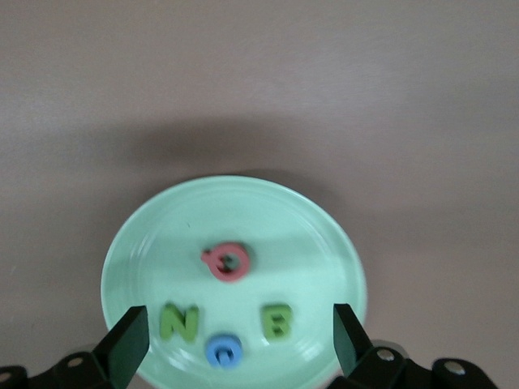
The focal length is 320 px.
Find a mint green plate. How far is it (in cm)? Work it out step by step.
Location: (305, 263)
Edges: (101, 282), (364, 282)
Span in the image = 364 - 101 = 263 px
True span ~ 19.2 cm
Distance from the camera = focal length * true span / span in the image = 320 * 19.2 / 263 = 23.4 cm
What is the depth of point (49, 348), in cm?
27.3
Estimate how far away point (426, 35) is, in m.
0.210
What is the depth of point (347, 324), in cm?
12.6
